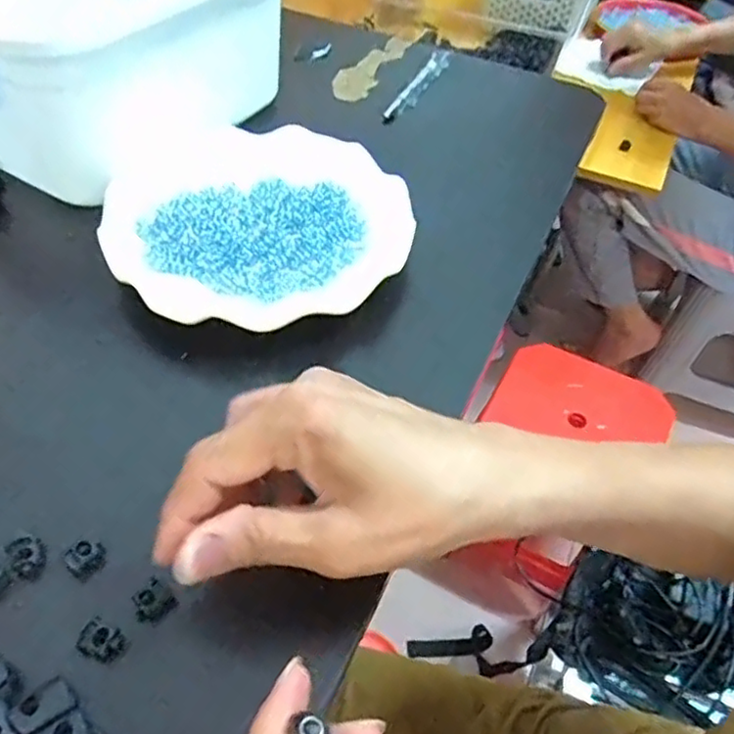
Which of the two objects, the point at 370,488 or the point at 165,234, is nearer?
the point at 370,488

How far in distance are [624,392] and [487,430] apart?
0.740 metres

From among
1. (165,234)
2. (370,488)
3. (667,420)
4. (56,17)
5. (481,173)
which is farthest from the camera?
(667,420)

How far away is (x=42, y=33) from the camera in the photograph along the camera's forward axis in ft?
1.661

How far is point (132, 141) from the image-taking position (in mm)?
413

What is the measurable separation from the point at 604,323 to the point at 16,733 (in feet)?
3.746

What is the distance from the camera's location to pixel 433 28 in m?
1.116

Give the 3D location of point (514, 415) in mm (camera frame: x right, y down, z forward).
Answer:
(207, 68, 929)

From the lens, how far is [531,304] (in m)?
1.262

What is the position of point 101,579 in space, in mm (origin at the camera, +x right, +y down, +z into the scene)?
(-115, 92, 285)

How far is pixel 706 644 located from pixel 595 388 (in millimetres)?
375

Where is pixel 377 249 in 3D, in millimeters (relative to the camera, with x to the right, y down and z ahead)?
(6, -71, 396)

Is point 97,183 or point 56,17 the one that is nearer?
point 97,183

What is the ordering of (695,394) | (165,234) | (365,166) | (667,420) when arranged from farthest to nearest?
1. (695,394)
2. (667,420)
3. (365,166)
4. (165,234)

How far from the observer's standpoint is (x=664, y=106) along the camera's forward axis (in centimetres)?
97.5

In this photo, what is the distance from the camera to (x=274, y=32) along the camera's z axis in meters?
0.496

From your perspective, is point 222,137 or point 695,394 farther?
point 695,394

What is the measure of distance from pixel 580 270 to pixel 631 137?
244mm

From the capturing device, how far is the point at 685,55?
1.135m

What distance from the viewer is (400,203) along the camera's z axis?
1.380 ft

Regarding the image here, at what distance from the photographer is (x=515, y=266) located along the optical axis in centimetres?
80.6

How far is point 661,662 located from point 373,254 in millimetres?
530

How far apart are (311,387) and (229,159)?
0.871 ft
